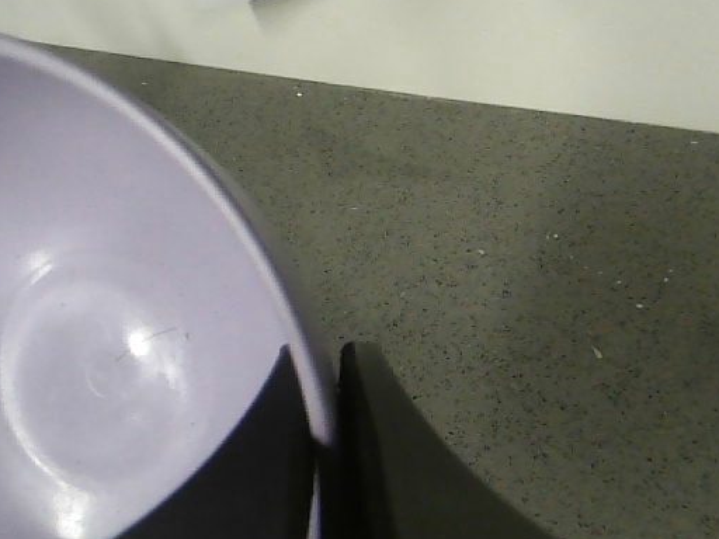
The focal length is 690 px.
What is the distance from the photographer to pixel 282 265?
0.10 m

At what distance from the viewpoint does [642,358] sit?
1.395 feet

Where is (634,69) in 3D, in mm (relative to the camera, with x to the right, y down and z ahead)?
(187, -137, 476)

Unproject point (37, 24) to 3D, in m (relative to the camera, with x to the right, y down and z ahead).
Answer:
(-0.357, -0.272, 0.747)

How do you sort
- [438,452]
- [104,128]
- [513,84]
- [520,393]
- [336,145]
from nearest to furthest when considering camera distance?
[438,452], [104,128], [520,393], [513,84], [336,145]

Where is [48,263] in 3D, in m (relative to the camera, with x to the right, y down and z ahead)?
(-0.068, -0.001, 0.151)

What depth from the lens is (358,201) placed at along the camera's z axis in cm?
53.9

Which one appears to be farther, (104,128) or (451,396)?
(451,396)

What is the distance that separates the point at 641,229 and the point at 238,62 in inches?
15.48

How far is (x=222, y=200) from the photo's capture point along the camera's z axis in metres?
0.10

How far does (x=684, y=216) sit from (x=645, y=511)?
0.19 meters

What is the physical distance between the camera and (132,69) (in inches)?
27.70

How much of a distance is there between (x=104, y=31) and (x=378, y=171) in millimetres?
362

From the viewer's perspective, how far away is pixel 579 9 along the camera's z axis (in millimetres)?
451

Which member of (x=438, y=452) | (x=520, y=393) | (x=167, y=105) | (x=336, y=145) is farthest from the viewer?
(x=167, y=105)

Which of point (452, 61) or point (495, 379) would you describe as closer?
point (495, 379)

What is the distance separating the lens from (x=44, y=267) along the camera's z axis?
15.2cm

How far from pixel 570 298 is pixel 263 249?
1.276 feet

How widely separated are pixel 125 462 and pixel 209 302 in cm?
4.4

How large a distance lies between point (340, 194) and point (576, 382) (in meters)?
0.23

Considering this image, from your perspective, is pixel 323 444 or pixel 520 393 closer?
pixel 323 444

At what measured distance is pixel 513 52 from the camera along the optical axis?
0.51 metres

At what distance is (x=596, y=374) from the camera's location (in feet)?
1.40
